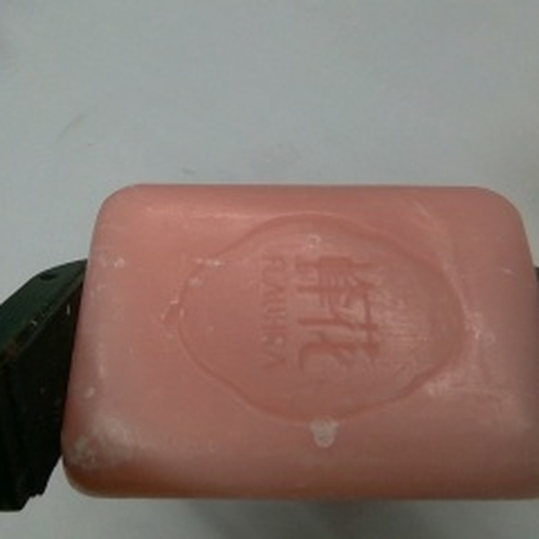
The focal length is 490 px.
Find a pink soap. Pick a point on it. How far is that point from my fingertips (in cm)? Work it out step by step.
Where the fingertips would meet: pixel (296, 297), depth ≈ 11.2 cm
Pink soap: pixel (313, 358), depth ≈ 7.1 cm
Ahead = object depth − fingertip depth = 7.1 − 11.2 = -4.1 cm
Right of the fingertips ≈ -0.1 cm
Down from the fingertips ≈ 0.6 cm
Straight-line distance = √(ahead² + right² + down²) = √((-4.1)² + (-0.1)² + 0.6²) = 4.1 cm
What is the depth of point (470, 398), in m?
0.069
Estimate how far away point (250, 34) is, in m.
0.252
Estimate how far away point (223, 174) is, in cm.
20.7
